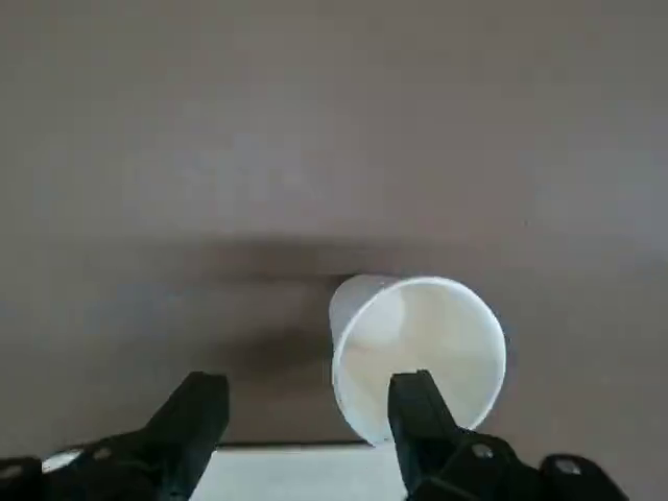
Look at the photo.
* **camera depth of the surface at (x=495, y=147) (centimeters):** 29.0
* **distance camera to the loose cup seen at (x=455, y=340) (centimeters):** 20.9
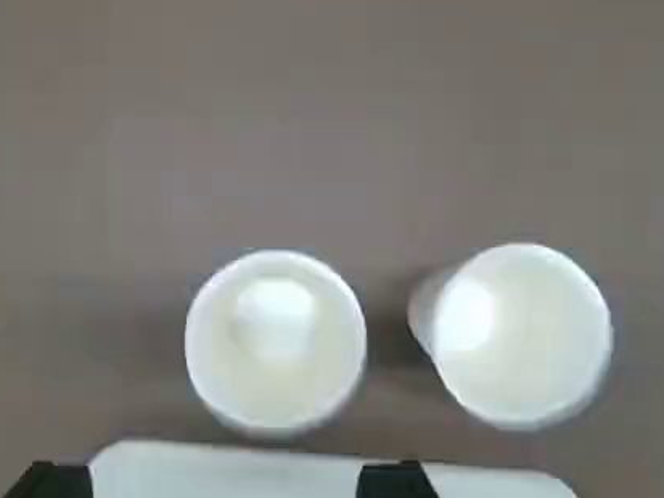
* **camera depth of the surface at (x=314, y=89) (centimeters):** 38.5
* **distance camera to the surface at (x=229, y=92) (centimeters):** 37.9
